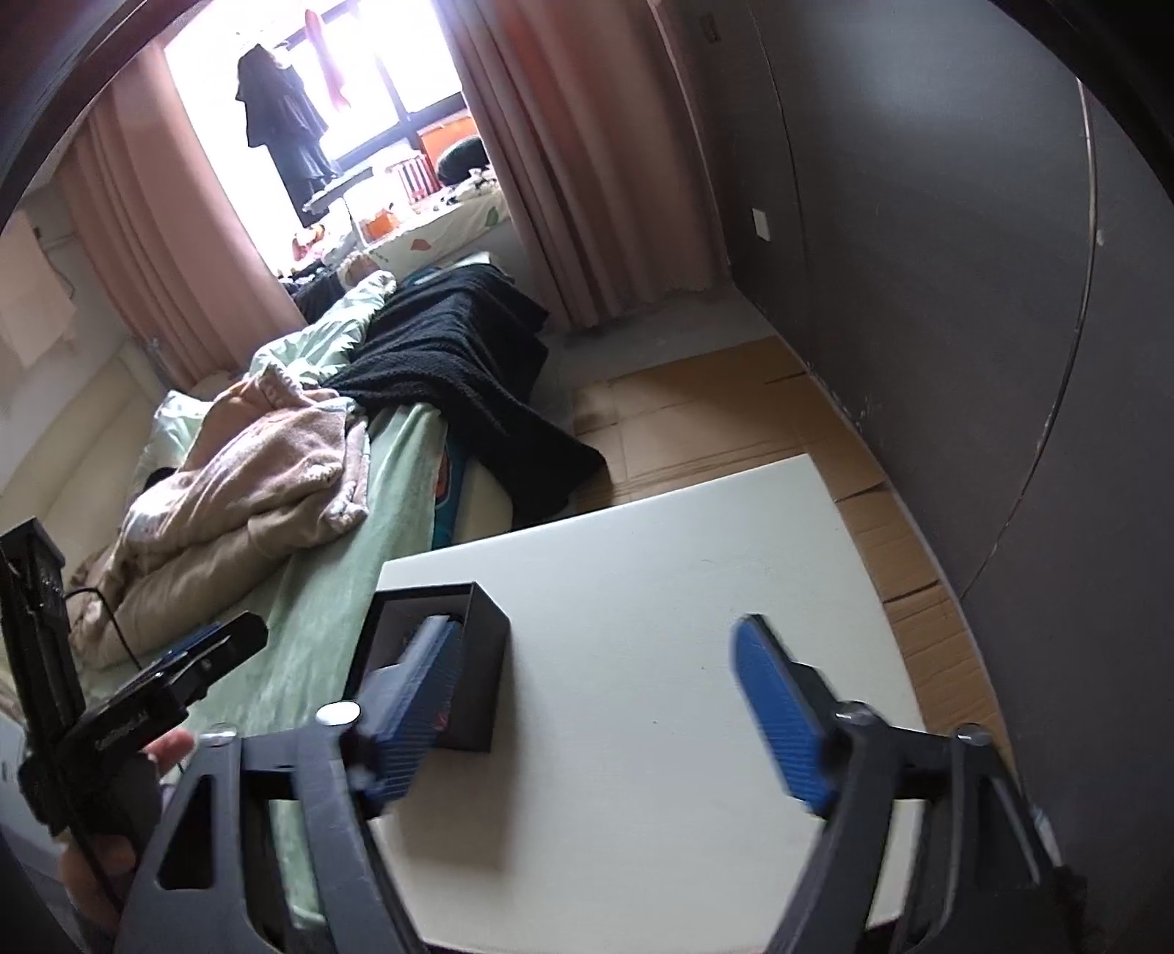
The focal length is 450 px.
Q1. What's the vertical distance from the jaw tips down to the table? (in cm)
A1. 16.9 cm.

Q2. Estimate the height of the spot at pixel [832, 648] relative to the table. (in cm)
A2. 0.0 cm.

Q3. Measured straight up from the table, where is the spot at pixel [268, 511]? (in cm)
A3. 7.2 cm.

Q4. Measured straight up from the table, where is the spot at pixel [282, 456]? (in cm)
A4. 10.0 cm.

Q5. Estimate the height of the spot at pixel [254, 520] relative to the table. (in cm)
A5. 8.1 cm.

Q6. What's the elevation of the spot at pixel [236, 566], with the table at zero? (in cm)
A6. 5.6 cm.

